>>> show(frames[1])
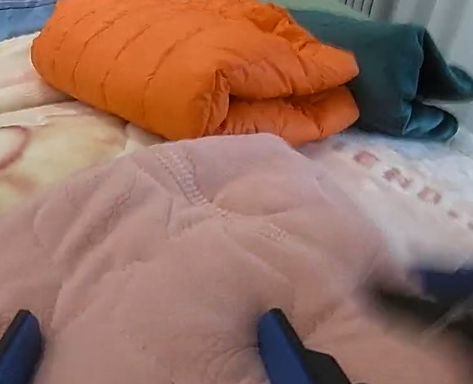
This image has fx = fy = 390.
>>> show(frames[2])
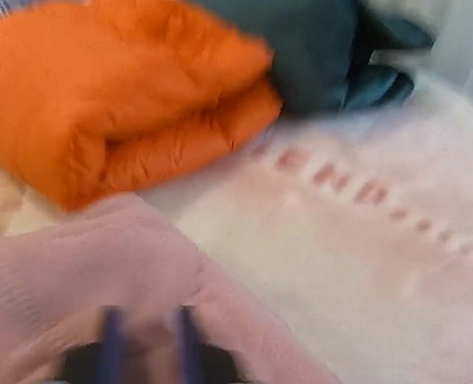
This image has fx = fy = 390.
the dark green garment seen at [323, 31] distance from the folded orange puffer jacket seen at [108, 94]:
0.19 meters
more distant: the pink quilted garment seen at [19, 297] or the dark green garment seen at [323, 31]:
The dark green garment
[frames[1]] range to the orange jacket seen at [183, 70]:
0.26 meters
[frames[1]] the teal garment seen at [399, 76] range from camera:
0.36 meters
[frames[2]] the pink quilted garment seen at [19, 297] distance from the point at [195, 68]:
0.21 meters
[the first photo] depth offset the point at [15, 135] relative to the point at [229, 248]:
0.15 meters
